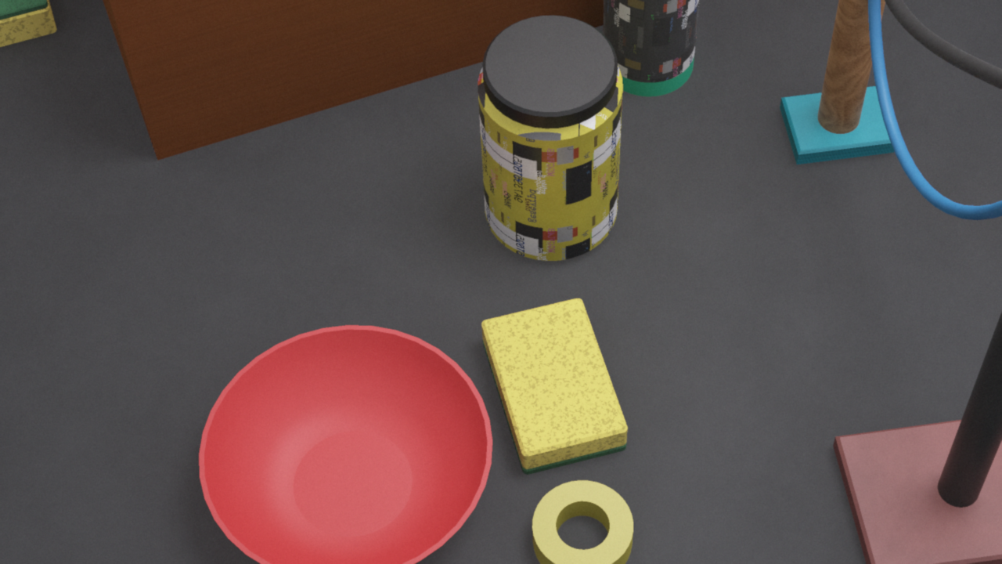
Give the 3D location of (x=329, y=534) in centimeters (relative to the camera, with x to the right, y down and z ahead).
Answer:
(-10.3, 15.2, 105.3)

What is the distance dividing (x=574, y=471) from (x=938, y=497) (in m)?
0.22

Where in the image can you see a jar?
(550, 136)

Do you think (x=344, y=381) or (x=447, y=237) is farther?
(x=447, y=237)

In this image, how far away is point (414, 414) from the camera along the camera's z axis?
3.575 ft

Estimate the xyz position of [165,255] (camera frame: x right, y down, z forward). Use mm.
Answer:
(-226, -18, 1180)

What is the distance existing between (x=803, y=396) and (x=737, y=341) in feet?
0.19

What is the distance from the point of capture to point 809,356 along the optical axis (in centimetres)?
112.0

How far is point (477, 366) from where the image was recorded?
3.683 feet

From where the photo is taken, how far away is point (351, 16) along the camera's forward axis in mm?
1185

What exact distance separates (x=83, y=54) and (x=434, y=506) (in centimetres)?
46.5

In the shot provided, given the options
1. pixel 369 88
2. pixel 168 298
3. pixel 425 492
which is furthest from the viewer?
pixel 369 88

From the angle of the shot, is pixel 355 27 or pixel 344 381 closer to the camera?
pixel 344 381

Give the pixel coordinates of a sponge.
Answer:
[553,386]

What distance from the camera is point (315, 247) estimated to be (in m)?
1.18

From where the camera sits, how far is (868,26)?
3.663ft

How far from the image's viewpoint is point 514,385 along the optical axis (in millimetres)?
1083

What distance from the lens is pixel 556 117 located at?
3.430 ft

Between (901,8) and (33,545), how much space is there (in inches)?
24.05
